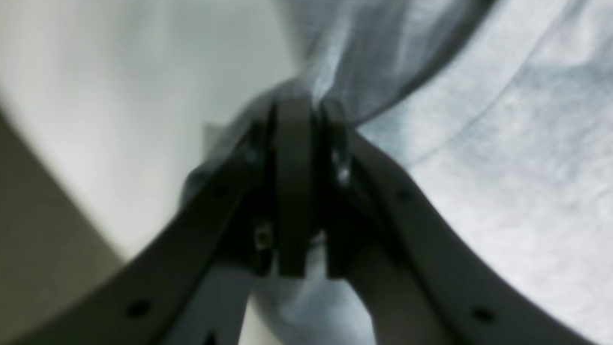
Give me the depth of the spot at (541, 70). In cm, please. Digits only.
16

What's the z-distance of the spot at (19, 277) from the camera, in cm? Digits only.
104

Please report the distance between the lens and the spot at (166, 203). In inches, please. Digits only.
9

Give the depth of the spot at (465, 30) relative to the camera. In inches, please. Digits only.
6

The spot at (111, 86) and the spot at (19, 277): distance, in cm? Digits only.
107

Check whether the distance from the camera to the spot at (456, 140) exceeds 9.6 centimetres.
yes

